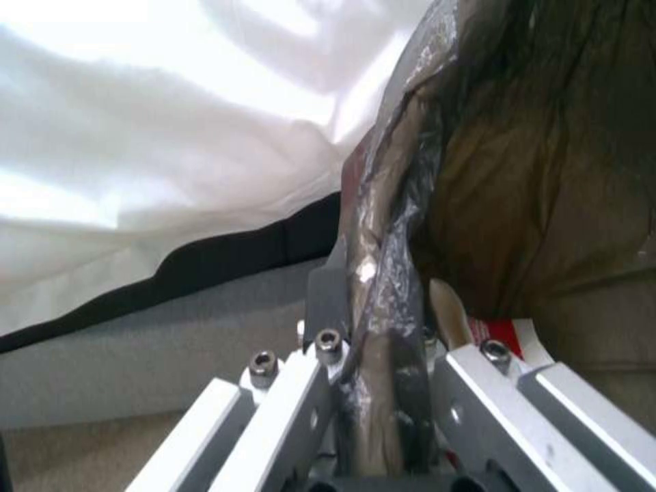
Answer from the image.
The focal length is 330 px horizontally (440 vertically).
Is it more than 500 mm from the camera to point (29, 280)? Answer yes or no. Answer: No.
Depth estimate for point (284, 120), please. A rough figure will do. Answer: I'd say 235 mm.
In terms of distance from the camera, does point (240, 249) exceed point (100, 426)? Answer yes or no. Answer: No.
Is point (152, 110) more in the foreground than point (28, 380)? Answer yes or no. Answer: Yes.
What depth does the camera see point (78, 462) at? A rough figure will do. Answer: Its depth is about 462 mm.
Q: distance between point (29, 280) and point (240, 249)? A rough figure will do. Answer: It comes to 182 mm.
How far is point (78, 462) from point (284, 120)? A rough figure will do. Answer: Around 490 mm.
